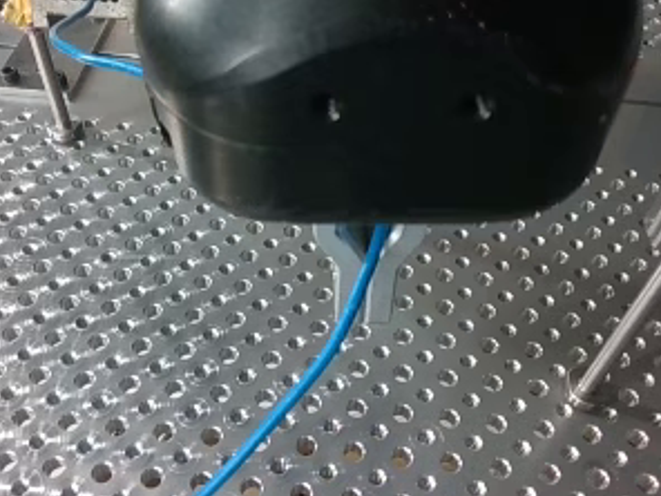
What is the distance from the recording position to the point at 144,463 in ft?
0.89

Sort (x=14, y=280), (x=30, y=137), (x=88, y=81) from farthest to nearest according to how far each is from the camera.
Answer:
1. (x=88, y=81)
2. (x=30, y=137)
3. (x=14, y=280)

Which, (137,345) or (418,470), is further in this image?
(137,345)

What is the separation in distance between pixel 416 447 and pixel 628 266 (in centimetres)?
15.7

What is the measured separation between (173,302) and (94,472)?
0.09 meters

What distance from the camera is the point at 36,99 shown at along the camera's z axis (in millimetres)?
419

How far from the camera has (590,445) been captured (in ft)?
0.95

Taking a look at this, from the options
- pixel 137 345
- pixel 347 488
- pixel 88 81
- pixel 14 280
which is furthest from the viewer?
pixel 88 81

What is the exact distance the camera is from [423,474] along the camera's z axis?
27.7 cm

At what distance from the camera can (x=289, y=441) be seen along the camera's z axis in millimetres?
282

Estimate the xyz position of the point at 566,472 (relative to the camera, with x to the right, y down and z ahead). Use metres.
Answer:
(0.097, 0.093, 0.281)

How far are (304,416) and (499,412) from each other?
0.279ft

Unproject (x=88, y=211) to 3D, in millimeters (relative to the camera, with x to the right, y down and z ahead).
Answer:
(-130, -20, 362)

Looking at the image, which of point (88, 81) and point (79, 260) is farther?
point (88, 81)

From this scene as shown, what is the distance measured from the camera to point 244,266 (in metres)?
0.34

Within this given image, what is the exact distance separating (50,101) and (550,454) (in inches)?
12.44

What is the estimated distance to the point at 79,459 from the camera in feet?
0.89

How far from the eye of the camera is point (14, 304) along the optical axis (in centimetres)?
32.0

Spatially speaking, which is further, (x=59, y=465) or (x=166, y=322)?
(x=166, y=322)

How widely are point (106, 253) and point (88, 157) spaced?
0.251 feet

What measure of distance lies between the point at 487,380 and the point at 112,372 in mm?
170

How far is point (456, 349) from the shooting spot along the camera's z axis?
1.042 ft

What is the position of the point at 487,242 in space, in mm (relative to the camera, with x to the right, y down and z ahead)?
(84, -3, 364)
